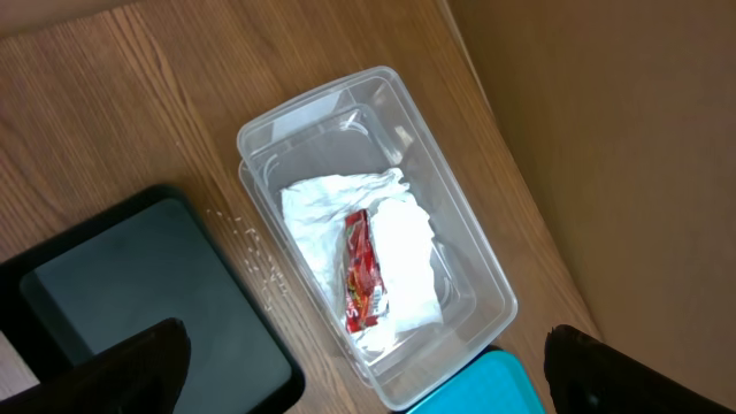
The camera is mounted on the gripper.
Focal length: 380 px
how far to the red wrapper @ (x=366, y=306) from the fingertips
(Unit: m) 0.323
